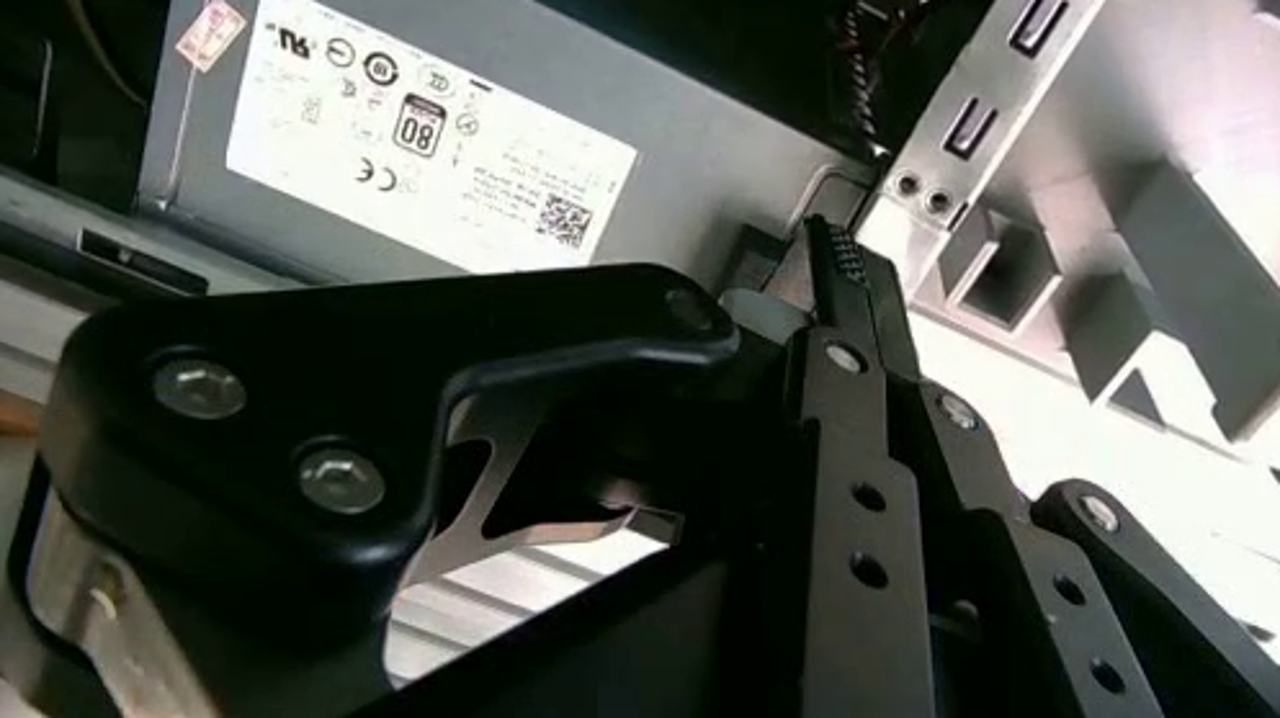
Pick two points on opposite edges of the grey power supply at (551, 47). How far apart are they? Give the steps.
Actual span: about 15.1 cm
Opposite edges: (166, 45), (831, 49)
Span in pixels = sqrt((831 - 166)^2 + (49 - 45)^2) = 665 px
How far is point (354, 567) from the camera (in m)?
0.07
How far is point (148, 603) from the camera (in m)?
0.07
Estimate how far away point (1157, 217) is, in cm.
35.1
